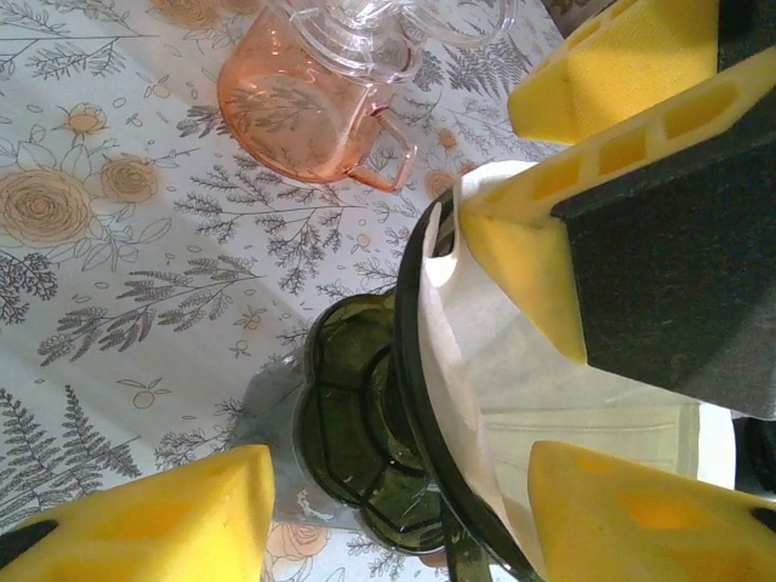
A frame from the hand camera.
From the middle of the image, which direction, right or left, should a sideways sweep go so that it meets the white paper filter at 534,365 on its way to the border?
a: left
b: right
b: right

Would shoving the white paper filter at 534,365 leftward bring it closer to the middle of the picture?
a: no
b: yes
b: yes

